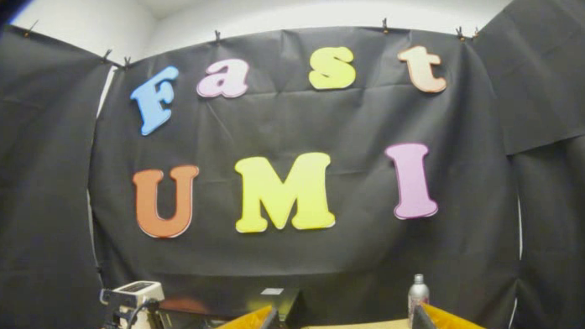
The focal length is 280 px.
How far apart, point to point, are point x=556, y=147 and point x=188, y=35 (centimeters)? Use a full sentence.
Measured in 3D, the distance from point x=556, y=147 to point x=188, y=35 is 176.3 centimeters.
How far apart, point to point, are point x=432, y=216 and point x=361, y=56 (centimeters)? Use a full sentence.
Measured in 3D, the distance from point x=432, y=216 to point x=361, y=56 is 80.9 centimeters.
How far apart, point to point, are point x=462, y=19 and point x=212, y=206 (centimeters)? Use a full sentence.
Measured in 3D, the distance from point x=462, y=19 to point x=212, y=206 is 171.3 centimeters.
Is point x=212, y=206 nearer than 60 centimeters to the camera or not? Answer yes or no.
no
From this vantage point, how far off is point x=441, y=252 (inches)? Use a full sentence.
Point x=441, y=252 sits 31.1 inches from the camera.
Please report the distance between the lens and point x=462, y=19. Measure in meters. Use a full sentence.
The camera sees point x=462, y=19 at a depth of 1.126 meters.
